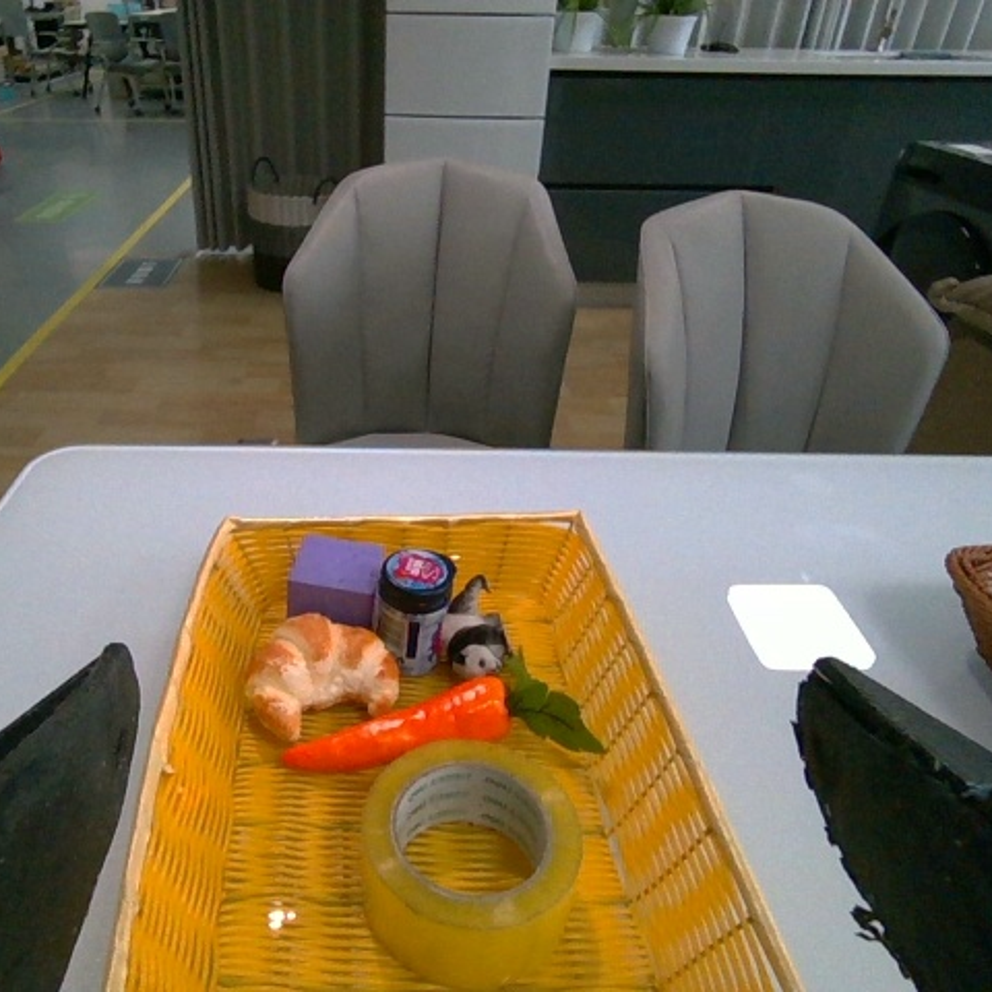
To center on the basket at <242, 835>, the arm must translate left.
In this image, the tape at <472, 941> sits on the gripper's right.
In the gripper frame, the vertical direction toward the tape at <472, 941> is down.
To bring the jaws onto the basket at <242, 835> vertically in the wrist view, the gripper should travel 0.308m down.
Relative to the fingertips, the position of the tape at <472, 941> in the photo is lower.
